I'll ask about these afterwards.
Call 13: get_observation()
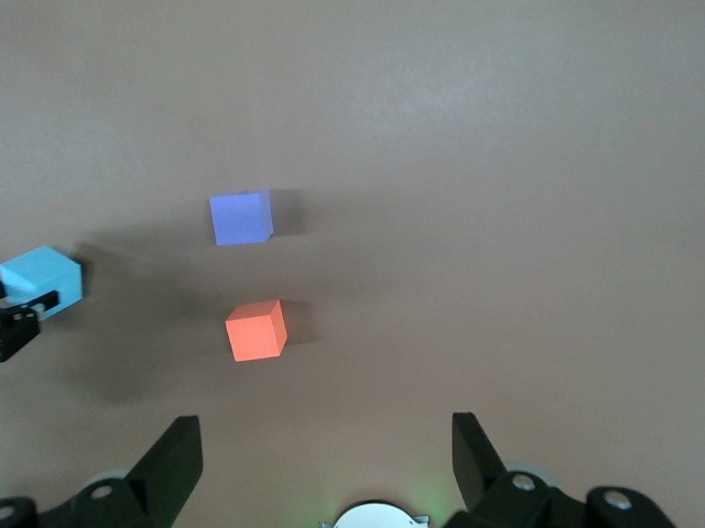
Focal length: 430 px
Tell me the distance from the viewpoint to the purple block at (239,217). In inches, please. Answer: 20.5 inches
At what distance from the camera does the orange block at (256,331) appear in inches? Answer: 22.1 inches
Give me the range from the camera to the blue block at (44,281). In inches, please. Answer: 20.7 inches
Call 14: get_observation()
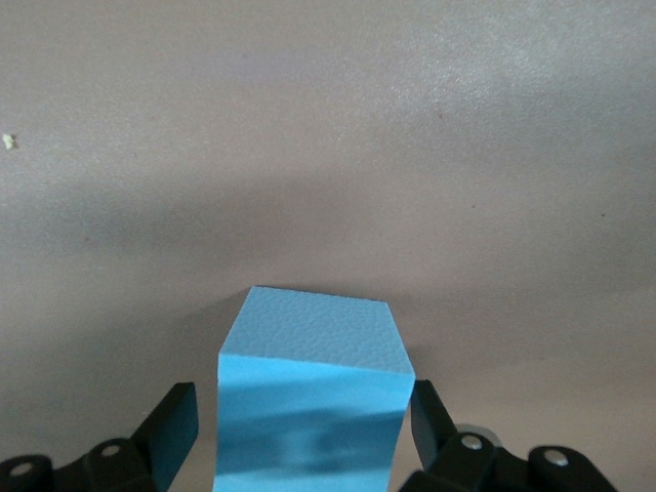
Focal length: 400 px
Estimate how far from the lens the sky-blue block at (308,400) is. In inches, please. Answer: 4.8 inches
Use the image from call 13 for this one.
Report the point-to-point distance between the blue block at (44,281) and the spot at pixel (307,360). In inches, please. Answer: 14.1 inches
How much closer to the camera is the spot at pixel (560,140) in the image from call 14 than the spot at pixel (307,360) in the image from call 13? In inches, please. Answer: 18.9 inches
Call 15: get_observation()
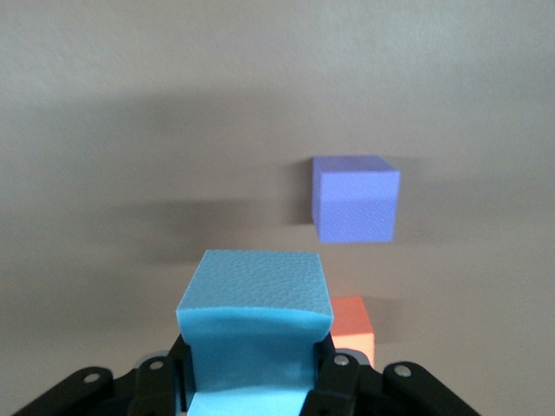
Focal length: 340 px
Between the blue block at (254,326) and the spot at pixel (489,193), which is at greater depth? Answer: the spot at pixel (489,193)
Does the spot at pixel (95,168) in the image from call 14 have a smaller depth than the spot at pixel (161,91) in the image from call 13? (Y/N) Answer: Y
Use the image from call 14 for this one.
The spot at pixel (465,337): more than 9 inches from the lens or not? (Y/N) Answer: N
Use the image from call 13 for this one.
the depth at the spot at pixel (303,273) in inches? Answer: 23.7 inches
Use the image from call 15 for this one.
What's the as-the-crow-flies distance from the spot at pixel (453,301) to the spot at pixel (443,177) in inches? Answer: 5.9 inches
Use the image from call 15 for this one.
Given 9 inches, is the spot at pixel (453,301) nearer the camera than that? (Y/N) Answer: N
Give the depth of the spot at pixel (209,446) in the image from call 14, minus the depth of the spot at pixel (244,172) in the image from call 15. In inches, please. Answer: -4.9 inches
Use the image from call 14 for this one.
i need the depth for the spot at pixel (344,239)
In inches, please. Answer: 6.6 inches
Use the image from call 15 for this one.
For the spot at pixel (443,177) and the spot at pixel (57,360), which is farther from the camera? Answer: the spot at pixel (57,360)
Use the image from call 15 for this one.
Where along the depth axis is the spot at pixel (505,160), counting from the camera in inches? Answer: 12.3 inches
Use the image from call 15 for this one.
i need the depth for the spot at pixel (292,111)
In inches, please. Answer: 11.5 inches
